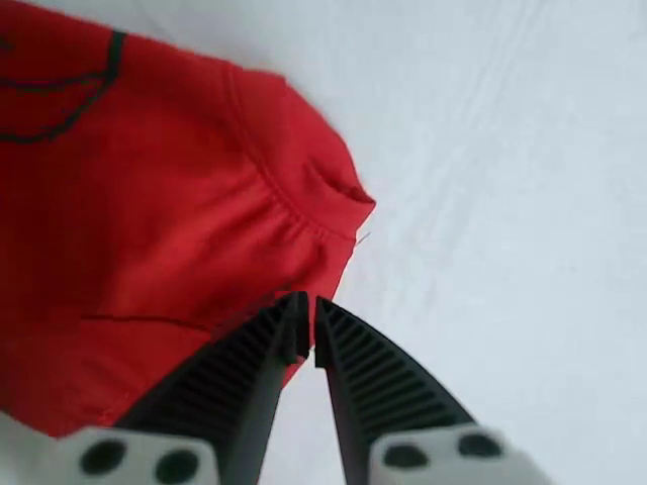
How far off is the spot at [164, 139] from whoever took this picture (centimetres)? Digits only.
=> 15.9
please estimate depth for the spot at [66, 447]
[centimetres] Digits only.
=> 7.2
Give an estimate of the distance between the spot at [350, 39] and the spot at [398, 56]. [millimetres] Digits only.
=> 18
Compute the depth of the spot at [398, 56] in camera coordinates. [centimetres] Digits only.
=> 16.2
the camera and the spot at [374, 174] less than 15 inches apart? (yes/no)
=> yes
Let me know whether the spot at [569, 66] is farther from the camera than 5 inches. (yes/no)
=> yes
